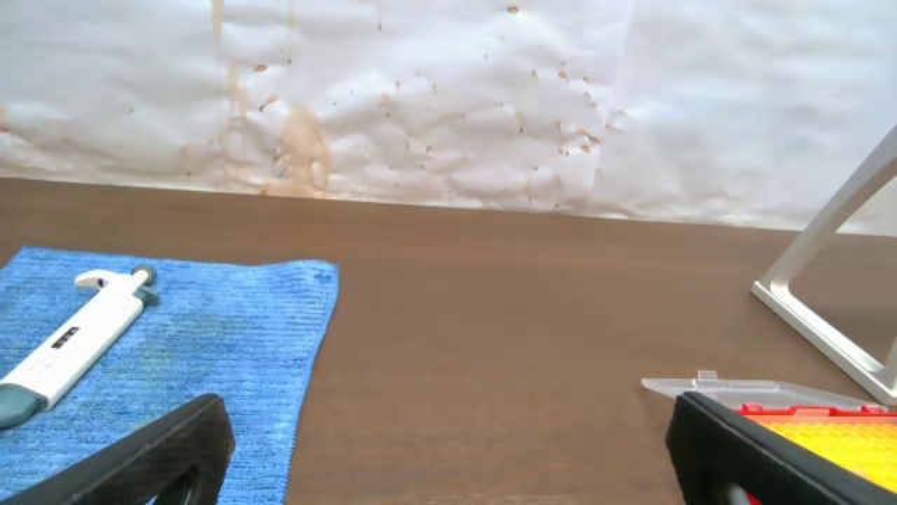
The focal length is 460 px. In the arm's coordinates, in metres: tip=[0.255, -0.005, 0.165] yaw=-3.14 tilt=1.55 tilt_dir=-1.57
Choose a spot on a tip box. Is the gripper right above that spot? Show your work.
Tip box: at (827, 420)
Where the gripper would land: below the picture
Error right in the picture ≈ 0.231 m
Error up in the picture ≈ 0.132 m
Picture right, in the arm's axes = (cos(yaw), sin(yaw)) = (cos(-3.14), sin(-3.14)) = (-1.000, -0.002)
Picture up, in the arm's axes = (-sin(yaw), cos(yaw)) = (0.002, -1.000)
Move = error right × picture right + error up × picture up = 0.231 × (-1.000, -0.002) + 0.132 × (0.002, -1.000) = (-0.231, -0.132) m
Goal = tip + move = (0.255, -0.005) + (-0.231, -0.132) = (0.024, -0.137) m
Distance to move = √((-0.231)² + (-0.132)²) = 0.266 m
Lined up (within 0.02 m)? 0.266 ≥ 0.02, so no
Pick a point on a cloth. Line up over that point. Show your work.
Cloth: at (240, 323)
Where the gripper would land: below the picture
Error right in the picture ≈ -0.160 m
Error up in the picture ≈ 0.221 m
Picture right, in the arm's axes = (cos(yaw), sin(yaw)) = (cos(-3.14), sin(-3.14)) = (-1.000, -0.002)
Picture up, in the arm's axes = (-sin(yaw), cos(yaw)) = (0.002, -1.000)
Move = error right × picture right + error up × picture up = -0.160 × (-1.000, -0.002) + 0.221 × (0.002, -1.000) = (0.160, -0.221) m
Goal = tip + move = (0.255, -0.005) + (0.160, -0.221) = (0.415, -0.226) m
Distance to move = √(0.160² + (-0.221)²) = 0.273 m
Lined up already (within 0.02 m)? 0.273 ≥ 0.02, so no
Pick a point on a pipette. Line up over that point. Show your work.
Pipette: at (77, 341)
Where the gripper would land: below the picture
Error right in the picture ≈ -0.242 m
Error up in the picture ≈ 0.158 m
Picture right, in the arm's axes = (cos(yaw), sin(yaw)) = (cos(-3.14), sin(-3.14)) = (-1.000, -0.002)
Picture up, in the arm's axes = (-sin(yaw), cos(yaw)) = (0.002, -1.000)
Move = error right × picture right + error up × picture up = -0.242 × (-1.000, -0.002) + 0.158 × (0.002, -1.000) = (0.242, -0.158) m
Goal = tip + move = (0.255, -0.005) + (0.242, -0.158) = (0.497, -0.163) m
Distance to move = √(0.242² + (-0.158)²) = 0.289 m
Lined up already (within 0.02 m)? 0.289 ≥ 0.02, so no
